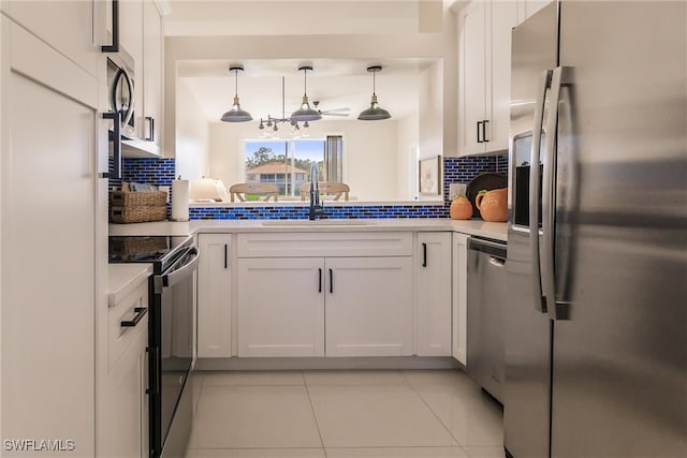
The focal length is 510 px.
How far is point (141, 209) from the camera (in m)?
3.02
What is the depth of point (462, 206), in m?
3.38
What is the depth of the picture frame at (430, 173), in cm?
378.7
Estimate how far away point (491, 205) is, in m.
3.09
